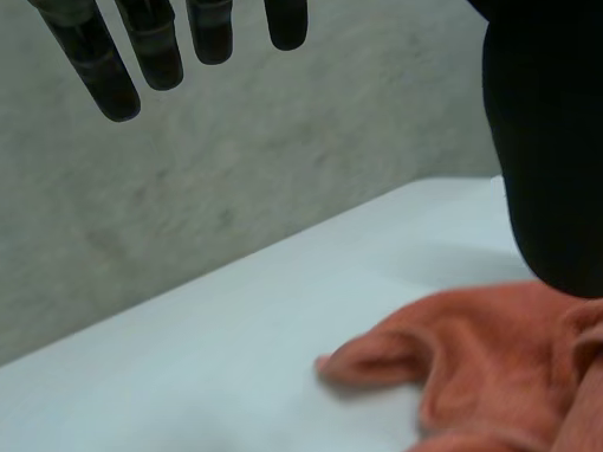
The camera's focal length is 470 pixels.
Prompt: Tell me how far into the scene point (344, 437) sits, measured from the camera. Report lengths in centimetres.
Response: Somewhere near 31.0 centimetres.

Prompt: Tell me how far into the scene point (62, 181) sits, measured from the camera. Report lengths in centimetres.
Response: Somewhere near 59.9 centimetres.

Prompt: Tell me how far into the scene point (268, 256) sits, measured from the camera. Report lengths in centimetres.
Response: Somewhere near 72.7 centimetres.

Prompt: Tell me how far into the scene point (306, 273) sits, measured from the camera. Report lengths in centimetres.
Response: Somewhere near 60.7 centimetres.

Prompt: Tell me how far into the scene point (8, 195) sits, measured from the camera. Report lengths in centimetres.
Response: Somewhere near 56.8 centimetres.

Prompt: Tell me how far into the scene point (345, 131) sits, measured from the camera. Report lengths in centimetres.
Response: Somewhere near 85.0 centimetres.

